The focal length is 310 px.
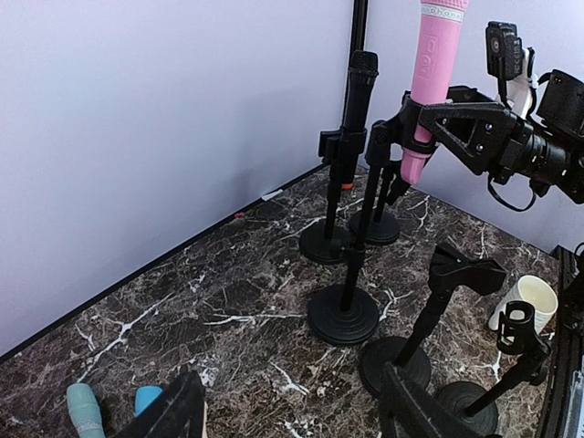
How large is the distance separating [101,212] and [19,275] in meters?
0.179

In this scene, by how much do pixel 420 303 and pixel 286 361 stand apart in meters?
0.256

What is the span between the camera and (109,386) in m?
0.357

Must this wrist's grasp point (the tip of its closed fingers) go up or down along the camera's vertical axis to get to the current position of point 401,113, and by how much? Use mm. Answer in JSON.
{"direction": "up", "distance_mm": 153}

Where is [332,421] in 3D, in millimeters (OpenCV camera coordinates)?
(62, 260, 345)

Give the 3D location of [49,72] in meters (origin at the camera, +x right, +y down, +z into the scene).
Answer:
(-0.311, -0.195, 0.301)

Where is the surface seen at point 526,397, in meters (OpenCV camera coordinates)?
(0.382, 0.279, 0.333)

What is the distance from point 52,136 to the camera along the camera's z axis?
34.3cm

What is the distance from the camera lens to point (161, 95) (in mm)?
456

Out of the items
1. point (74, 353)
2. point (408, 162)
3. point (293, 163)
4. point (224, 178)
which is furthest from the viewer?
point (293, 163)

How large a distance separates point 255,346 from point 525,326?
354mm

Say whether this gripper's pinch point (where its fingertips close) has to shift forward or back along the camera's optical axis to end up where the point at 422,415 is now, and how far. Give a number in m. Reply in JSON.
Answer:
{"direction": "back", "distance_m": 0.032}

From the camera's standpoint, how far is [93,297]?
0.497 metres

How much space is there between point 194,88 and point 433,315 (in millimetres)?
500

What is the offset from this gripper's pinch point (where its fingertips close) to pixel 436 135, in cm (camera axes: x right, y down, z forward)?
(12.8, -12.7, 14.9)

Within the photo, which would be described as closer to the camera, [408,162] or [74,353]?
[408,162]

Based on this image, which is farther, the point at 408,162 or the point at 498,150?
the point at 408,162

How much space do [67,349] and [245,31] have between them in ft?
2.103

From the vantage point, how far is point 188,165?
56.2cm

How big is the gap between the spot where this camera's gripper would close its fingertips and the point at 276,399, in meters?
0.334

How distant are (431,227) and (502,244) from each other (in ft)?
0.642

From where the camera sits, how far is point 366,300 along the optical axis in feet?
1.586

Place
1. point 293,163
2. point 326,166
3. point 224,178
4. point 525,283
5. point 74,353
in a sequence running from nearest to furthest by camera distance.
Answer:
point 74,353 < point 525,283 < point 224,178 < point 293,163 < point 326,166

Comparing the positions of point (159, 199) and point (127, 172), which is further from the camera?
point (159, 199)

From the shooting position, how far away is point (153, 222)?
21.75 inches

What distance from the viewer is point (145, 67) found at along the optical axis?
40.9cm

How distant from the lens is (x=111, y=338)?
0.420 metres
